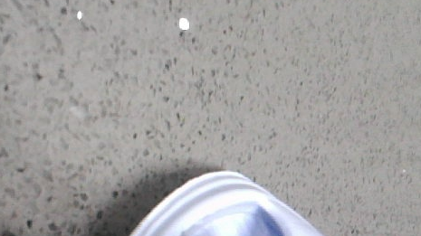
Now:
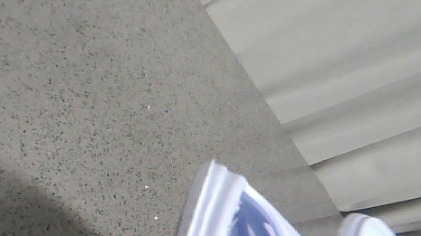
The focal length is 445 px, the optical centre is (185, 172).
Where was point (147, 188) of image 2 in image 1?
[404, 173]
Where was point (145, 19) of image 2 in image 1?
out of view
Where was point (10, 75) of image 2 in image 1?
[297, 3]
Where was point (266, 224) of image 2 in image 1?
moved
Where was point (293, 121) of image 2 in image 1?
out of view
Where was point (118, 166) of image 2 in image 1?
[381, 140]
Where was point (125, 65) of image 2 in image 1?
[405, 3]
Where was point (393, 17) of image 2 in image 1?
out of view
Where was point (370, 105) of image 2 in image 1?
out of view
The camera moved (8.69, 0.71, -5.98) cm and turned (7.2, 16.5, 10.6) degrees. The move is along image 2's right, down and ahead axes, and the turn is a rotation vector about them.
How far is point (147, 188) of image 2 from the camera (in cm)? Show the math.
Same point in image 1: (404, 173)
Lens distortion: small
Corrected for the turn = (404, 173) rotated by (-7.2, -16.5, -10.6) degrees = (264, 201)
Shift in x = 264 - 147 = 117 px
Pixels from centre = 264 - 185 = 79 px
Depth = (focal length * move right - pixels from centre * move ahead) / shift = (445 * 8.69 - 79 * (-5.98)) / 117 = (3867.05 - (-472.42)) / 117 = 4339.47 / 117 = 37.1 cm
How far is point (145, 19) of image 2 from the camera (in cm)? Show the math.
Same point in image 1: out of view, so can't triangulate
Depth by eye: about 44.6 cm
